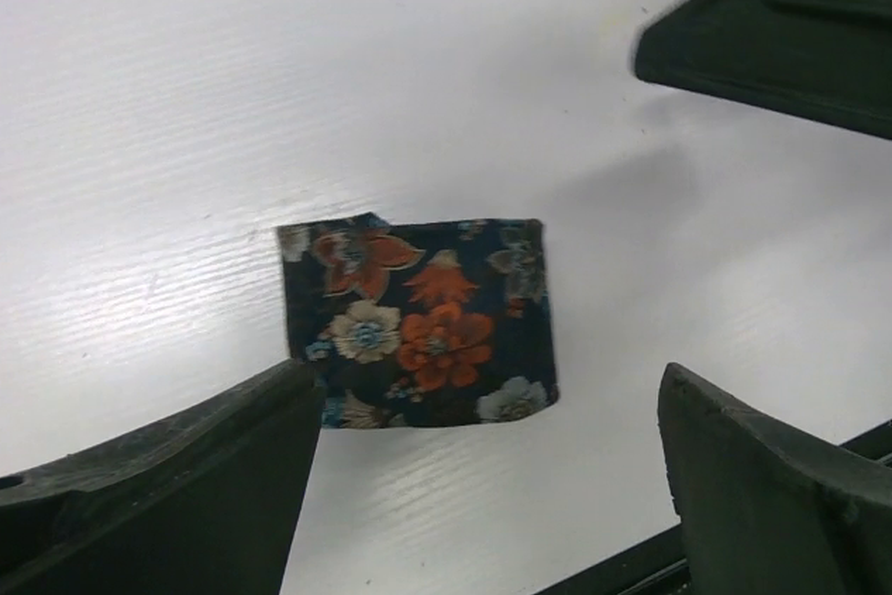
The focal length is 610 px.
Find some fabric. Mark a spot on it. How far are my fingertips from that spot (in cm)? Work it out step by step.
Where the fingertips would meet: at (486, 371), depth ≈ 14.9 cm
Fabric: at (416, 299), depth ≈ 20.0 cm
Ahead = object depth − fingertip depth = 20.0 − 14.9 = 5.1 cm
Right of the fingertips ≈ -2.4 cm
Down from the fingertips ≈ -1.8 cm
Total distance = √(ahead² + right² + down²) = √(5.1² + (-2.4)² + (-1.8)²) = 5.9 cm
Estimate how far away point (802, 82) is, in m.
0.144
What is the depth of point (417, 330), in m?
0.201
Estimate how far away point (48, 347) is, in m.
0.235
